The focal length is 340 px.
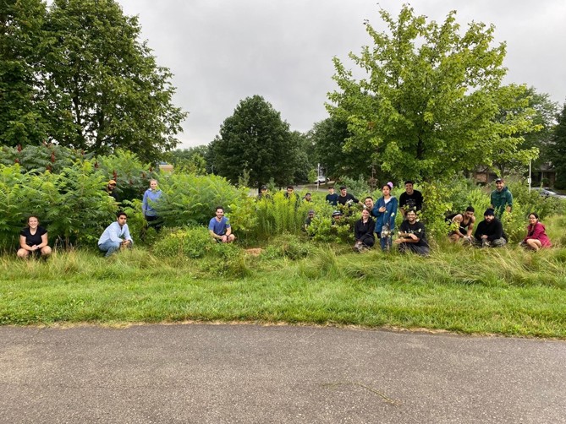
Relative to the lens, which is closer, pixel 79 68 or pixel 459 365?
pixel 459 365

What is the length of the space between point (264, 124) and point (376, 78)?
92.2 ft

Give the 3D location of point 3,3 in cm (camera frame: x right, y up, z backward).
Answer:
(-1282, 957, -1554)

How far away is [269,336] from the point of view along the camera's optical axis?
3684 mm

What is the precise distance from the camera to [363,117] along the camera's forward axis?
8412 mm

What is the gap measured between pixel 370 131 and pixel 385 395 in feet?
21.5

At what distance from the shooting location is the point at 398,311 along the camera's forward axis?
422 centimetres

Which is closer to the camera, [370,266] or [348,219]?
[370,266]

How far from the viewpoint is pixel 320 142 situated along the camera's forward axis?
37.9 m

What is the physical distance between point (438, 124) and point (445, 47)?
1.85 meters

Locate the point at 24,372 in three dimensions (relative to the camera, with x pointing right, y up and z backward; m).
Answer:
(-2.28, -1.41, -2.98)

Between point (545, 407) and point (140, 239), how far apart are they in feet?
26.3

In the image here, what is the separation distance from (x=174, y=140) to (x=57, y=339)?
21.3 metres

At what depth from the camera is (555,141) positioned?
47.6m

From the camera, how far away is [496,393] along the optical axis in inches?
105

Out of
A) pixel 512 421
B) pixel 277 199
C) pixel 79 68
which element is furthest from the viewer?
pixel 79 68

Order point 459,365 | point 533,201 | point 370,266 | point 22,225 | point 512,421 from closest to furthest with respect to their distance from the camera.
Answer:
point 512,421 < point 459,365 < point 370,266 < point 22,225 < point 533,201

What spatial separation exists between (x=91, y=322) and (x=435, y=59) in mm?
8547

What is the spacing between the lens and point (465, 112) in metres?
7.54

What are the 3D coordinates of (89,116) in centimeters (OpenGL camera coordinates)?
(-1140, 560, -1990)

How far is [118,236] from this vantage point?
757cm

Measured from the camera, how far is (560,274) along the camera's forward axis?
5.49 metres

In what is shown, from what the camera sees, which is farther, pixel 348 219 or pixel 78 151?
pixel 78 151
